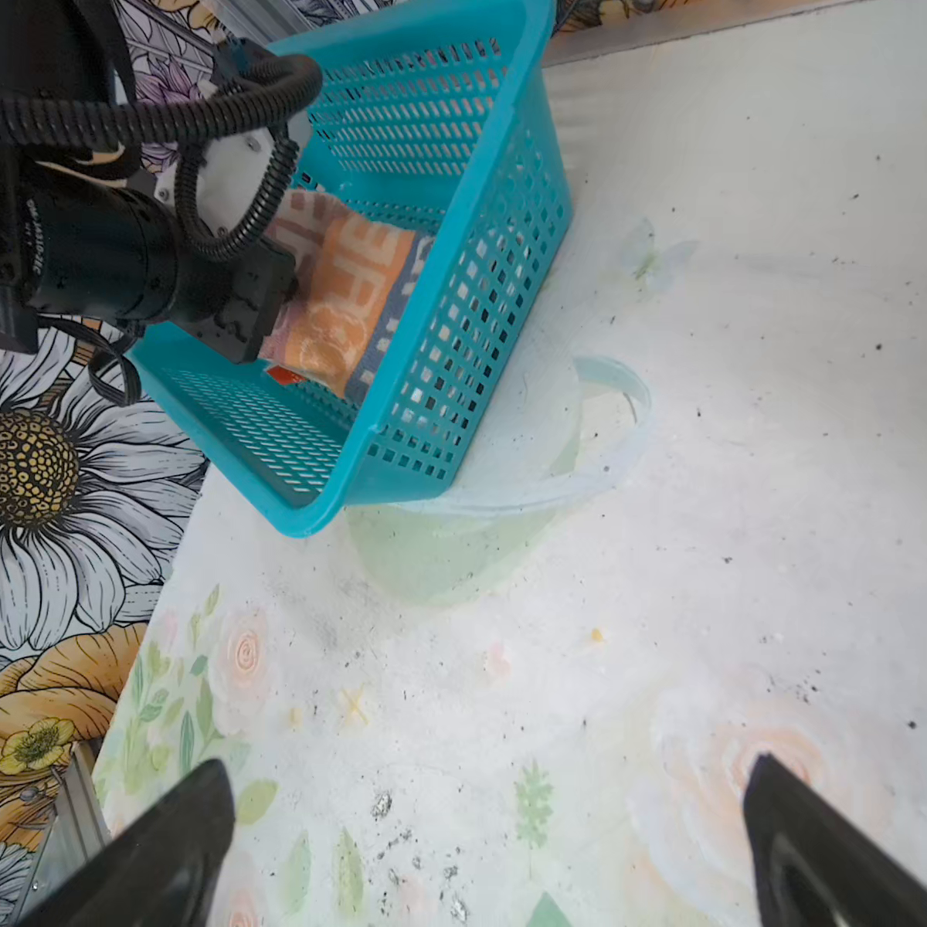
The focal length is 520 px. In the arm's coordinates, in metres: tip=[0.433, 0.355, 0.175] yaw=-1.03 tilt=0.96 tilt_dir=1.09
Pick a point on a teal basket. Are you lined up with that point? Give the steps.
Teal basket: pixel (432, 149)
Going straight down, the gripper lands at: (712, 717)
Offset right in the picture ≈ -0.133 m
Offset up in the picture ≈ 0.342 m
Picture right, in the arm's axes = (cos(yaw), sin(yaw)) = (cos(-1.03), sin(-1.03)) = (0.515, -0.857)
Picture up, in the arm's axes = (-sin(yaw), cos(yaw)) = (0.857, 0.515)
Move = offset right × picture right + offset up × picture up = -0.133 × (0.515, -0.857) + 0.342 × (0.857, 0.515) = (0.225, 0.290) m
Target = tip + move = (0.433, 0.355) + (0.225, 0.290) = (0.658, 0.645) m
Distance to move = √(0.225² + 0.290²) = 0.367 m
Lined up (within 0.02 m)? 0.367 ≥ 0.02, so no
